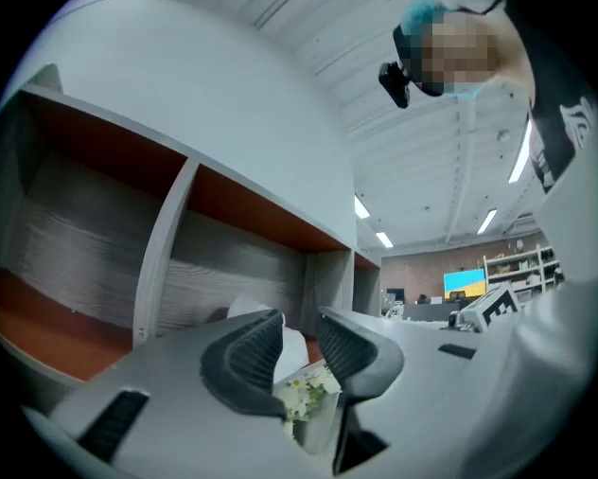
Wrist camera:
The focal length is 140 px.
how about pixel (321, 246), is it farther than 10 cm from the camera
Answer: yep
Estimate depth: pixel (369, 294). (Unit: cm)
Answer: 46.2
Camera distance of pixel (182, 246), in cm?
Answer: 18.3
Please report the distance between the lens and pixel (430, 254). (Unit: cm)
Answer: 388.1
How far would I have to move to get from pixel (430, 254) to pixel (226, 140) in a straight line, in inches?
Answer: 235.5
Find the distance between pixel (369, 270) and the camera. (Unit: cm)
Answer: 49.2
